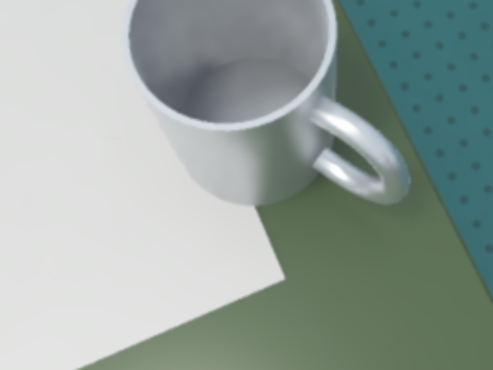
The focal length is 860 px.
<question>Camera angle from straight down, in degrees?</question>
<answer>18°</answer>
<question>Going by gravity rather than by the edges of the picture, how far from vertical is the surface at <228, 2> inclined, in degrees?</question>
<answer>0°</answer>
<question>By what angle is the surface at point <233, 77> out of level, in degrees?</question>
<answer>0°</answer>
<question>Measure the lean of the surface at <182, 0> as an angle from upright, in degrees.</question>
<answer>0°</answer>
